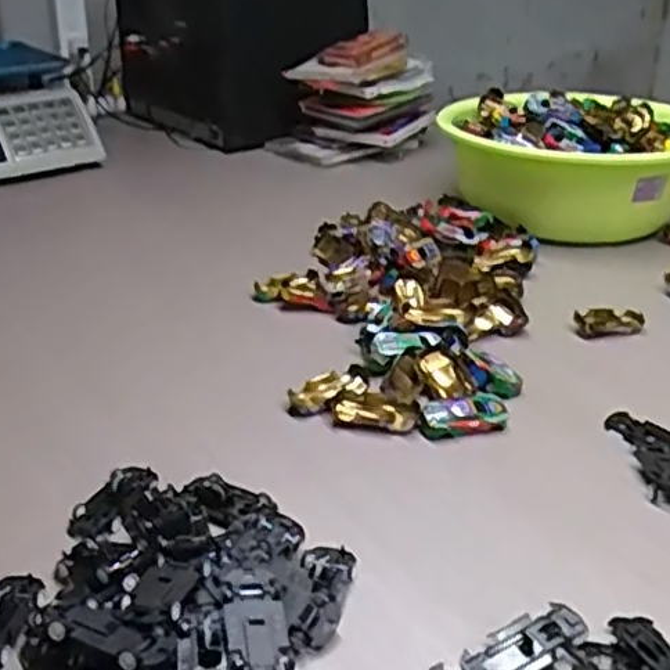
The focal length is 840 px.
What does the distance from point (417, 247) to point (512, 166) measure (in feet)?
0.52

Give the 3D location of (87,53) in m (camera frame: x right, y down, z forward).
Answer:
(-0.409, -0.466, 1.371)

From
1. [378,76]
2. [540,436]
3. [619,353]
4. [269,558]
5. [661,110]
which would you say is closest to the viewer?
[269,558]

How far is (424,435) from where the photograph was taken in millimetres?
599

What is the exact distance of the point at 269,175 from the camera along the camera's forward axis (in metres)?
1.22

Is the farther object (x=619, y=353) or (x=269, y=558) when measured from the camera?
(x=619, y=353)

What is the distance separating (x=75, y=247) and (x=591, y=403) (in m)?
0.81

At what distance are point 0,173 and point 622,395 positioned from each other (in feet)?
2.84

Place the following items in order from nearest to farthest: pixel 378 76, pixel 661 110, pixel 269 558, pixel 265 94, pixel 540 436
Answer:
pixel 269 558 → pixel 540 436 → pixel 661 110 → pixel 378 76 → pixel 265 94

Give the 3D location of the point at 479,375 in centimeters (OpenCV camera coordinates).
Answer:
(11.2, 3.2, 64.8)

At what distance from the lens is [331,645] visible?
43.8 cm

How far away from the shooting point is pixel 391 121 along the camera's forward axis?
1.17m

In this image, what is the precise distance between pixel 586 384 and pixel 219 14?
0.82 meters

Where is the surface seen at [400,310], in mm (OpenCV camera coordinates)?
(58, -21, 731)

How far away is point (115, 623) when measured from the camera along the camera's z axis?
41.4 centimetres

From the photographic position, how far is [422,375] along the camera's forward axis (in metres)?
0.66

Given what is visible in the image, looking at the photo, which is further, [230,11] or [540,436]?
[230,11]

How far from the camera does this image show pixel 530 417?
0.62 metres

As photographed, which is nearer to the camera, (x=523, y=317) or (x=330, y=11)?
(x=523, y=317)

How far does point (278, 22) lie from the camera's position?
119.5cm

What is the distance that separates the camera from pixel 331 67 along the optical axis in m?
1.17

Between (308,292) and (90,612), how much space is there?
44.7 centimetres

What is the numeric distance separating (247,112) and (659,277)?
681 millimetres
